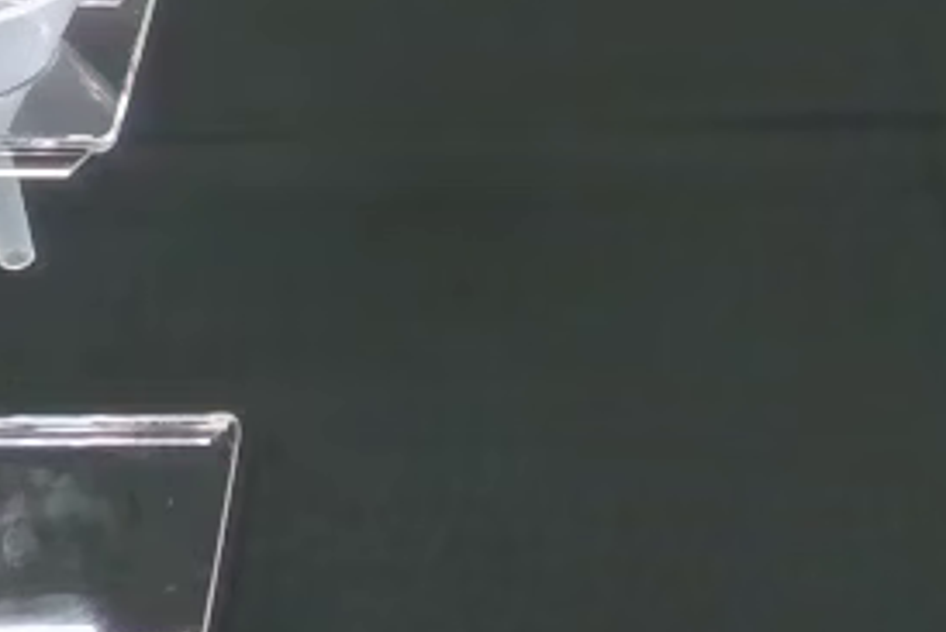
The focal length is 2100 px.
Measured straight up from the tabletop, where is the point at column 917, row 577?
0.000 m
